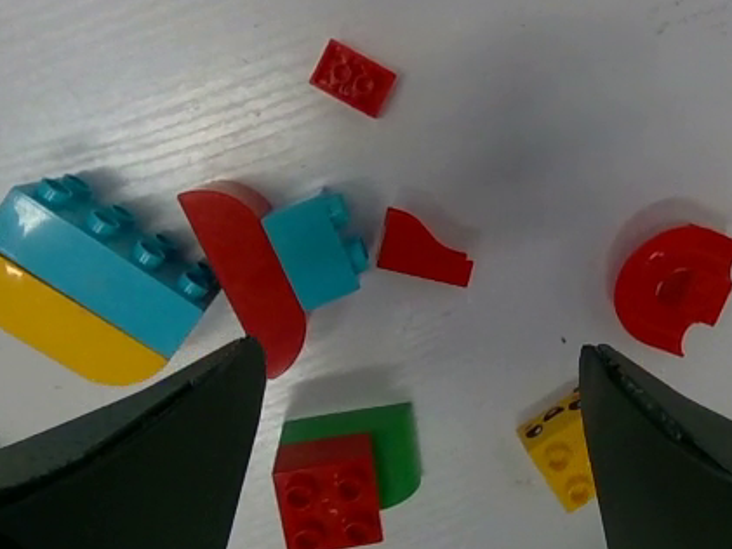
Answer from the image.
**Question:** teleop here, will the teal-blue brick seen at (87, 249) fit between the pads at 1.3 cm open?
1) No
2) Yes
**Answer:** 1

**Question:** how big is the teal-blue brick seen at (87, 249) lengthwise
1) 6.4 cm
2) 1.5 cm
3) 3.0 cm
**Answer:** 1

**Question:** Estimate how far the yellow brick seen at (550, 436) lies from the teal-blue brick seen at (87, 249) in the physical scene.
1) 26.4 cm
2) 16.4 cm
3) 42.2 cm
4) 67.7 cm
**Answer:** 2

